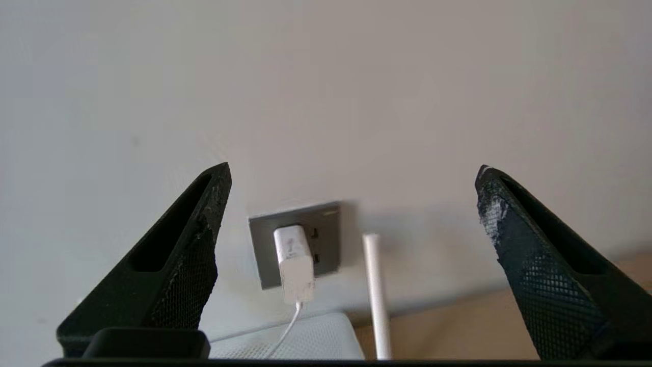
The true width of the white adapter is 3 cm.
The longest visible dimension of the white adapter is 7 cm.
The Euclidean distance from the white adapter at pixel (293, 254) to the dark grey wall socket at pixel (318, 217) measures 5 cm.
